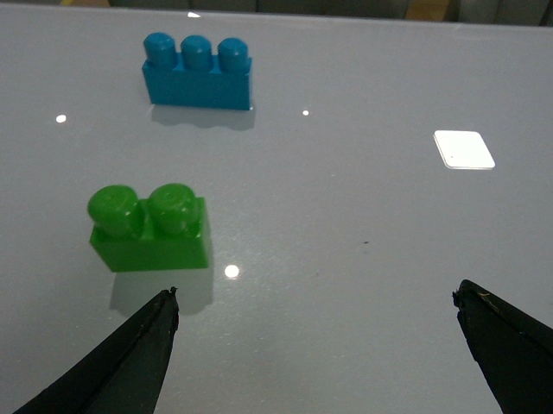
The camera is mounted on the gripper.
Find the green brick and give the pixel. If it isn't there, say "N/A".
[151, 228]
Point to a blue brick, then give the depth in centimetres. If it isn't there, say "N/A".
[197, 72], 30.6 centimeters
